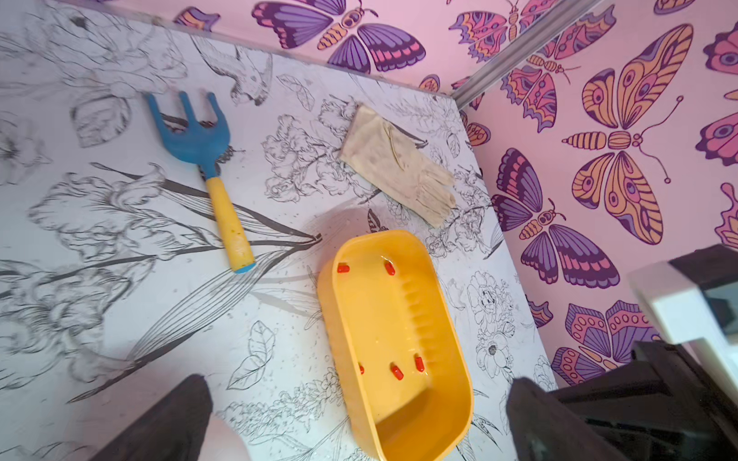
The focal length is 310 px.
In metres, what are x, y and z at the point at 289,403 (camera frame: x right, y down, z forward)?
(-0.086, 0.174, 0.332)

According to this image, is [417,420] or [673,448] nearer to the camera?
[673,448]

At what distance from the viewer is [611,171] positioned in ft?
1.926

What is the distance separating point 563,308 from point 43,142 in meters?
0.855

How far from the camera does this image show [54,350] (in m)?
0.238

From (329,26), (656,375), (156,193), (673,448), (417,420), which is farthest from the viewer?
(329,26)

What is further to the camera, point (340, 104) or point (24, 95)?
point (340, 104)

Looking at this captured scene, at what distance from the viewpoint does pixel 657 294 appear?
0.167 meters

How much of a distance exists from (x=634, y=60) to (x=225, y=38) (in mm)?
683

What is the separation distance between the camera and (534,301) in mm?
722

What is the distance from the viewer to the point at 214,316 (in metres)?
0.313

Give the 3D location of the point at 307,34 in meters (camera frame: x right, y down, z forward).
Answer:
(-0.100, -0.298, 0.484)

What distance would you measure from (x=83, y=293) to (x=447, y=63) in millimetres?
704

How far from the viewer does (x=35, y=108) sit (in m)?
0.273

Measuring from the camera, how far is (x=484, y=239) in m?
0.652

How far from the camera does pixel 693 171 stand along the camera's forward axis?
50.6 cm

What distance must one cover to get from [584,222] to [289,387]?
62.2 centimetres

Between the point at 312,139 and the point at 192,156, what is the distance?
174 mm

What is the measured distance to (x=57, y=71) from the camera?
29.1cm

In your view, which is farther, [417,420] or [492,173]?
[492,173]

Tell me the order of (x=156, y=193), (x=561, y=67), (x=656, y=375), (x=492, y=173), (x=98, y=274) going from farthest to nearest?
(x=492, y=173), (x=561, y=67), (x=156, y=193), (x=98, y=274), (x=656, y=375)

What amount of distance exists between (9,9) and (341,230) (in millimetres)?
402

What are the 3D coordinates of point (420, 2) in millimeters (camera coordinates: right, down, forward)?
(85, -353, 497)
